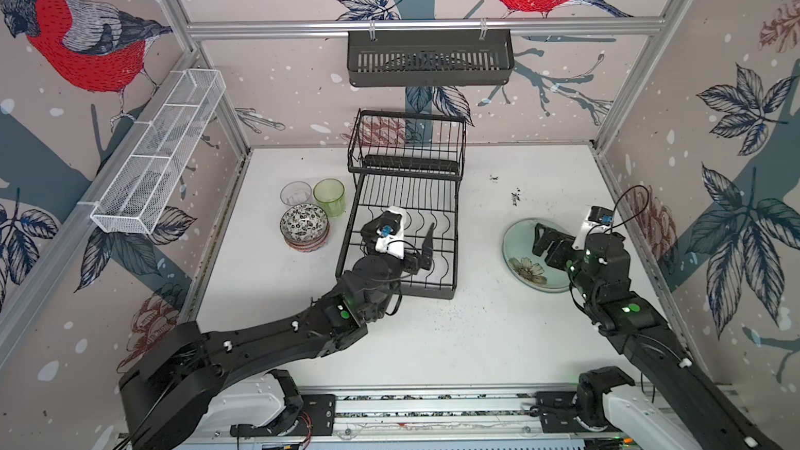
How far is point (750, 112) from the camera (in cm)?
71.1
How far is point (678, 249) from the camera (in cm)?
92.5
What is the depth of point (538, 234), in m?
0.786
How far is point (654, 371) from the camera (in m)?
0.517
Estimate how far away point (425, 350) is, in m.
0.838
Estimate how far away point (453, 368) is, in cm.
80.8
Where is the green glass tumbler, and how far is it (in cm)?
(328, 193), 103.3 cm
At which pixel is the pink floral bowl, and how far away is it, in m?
(307, 222), 0.990 m
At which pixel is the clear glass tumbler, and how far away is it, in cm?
(301, 193), 105.9 cm
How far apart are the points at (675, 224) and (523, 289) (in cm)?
42.4
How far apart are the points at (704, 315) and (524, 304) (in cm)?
39.2
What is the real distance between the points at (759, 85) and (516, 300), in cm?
64.0
